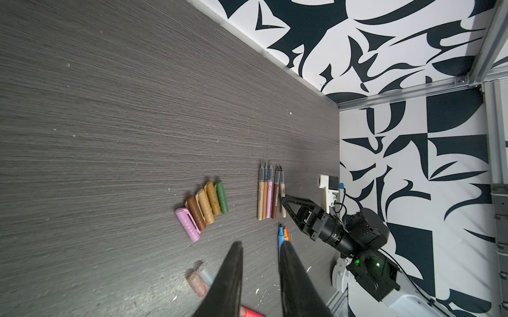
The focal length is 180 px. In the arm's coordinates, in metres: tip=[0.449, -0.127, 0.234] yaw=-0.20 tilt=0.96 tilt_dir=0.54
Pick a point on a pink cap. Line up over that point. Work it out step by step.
Pink cap: at (182, 213)
Spot straight below the gripper: (142, 205)
Error right in the picture ~ 0.050 m
Error up in the picture ~ -0.015 m
Picture right, in the arm's axes = (cos(yaw), sin(yaw)) = (cos(-0.20), sin(-0.20)) = (0.980, -0.199)
Picture up, in the arm's axes = (-sin(yaw), cos(yaw)) = (0.199, 0.980)
Move = error right * picture right + error up * picture up = 0.050 * (0.980, -0.199) + (-0.015) * (0.199, 0.980) = (0.046, -0.025) m
Target = tip + move = (0.449, -0.127) + (0.046, -0.025) = (0.495, -0.152) m
Distance to move = sqrt(0.046**2 + (-0.025)**2) = 0.052 m
Lined up before the move (within 0.02 m)? 0.052 >= 0.02, so no
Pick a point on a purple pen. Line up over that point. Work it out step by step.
Purple pen: at (270, 169)
Spot straight below the gripper: (142, 205)
Error right in the picture ~ 0.262 m
Error up in the picture ~ 0.049 m
Picture right, in the arm's axes = (cos(yaw), sin(yaw)) = (cos(-0.20), sin(-0.20)) = (0.980, -0.199)
Picture up, in the arm's axes = (-sin(yaw), cos(yaw)) = (0.199, 0.980)
Move = error right * picture right + error up * picture up = 0.262 * (0.980, -0.199) + 0.049 * (0.199, 0.980) = (0.267, -0.004) m
Target = tip + move = (0.449, -0.127) + (0.267, -0.004) = (0.716, -0.131) m
Distance to move = sqrt(0.267**2 + (-0.004)**2) = 0.267 m
Lined up before the move (within 0.02 m)? 0.267 >= 0.02, so no
